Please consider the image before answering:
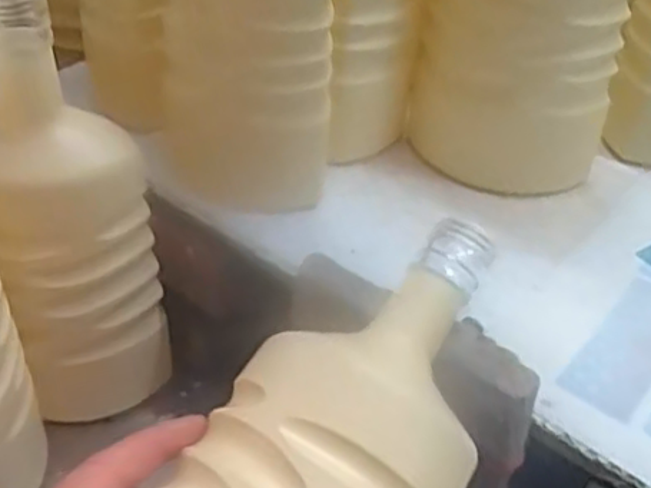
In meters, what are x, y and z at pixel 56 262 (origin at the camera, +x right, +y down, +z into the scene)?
(-0.133, 0.008, 0.426)

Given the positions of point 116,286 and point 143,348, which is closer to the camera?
point 116,286

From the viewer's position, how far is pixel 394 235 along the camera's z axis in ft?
1.503

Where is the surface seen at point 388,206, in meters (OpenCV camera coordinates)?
(0.035, -0.021, 0.470)

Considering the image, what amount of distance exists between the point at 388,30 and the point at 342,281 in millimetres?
159

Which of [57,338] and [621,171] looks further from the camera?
[621,171]

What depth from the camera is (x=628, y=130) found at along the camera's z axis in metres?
0.516

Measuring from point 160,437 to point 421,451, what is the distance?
0.336ft

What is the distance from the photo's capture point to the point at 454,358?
354 millimetres

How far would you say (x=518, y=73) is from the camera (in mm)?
444

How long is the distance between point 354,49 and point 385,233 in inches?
3.95

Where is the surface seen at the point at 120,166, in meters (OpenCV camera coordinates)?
(-0.100, -0.038, 0.419)

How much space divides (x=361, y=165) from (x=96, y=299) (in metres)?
0.168

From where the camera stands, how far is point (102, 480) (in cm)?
33.2

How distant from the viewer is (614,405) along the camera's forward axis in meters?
0.379

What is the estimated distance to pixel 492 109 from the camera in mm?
459

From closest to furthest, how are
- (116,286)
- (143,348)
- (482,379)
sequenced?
(482,379) → (116,286) → (143,348)

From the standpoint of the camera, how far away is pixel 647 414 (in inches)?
14.73

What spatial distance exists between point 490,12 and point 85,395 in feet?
1.003

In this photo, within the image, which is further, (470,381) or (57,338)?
(57,338)

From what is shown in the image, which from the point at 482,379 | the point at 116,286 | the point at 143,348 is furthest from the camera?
the point at 143,348

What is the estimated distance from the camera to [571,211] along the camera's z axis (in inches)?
19.09

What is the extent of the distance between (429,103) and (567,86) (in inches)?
2.96
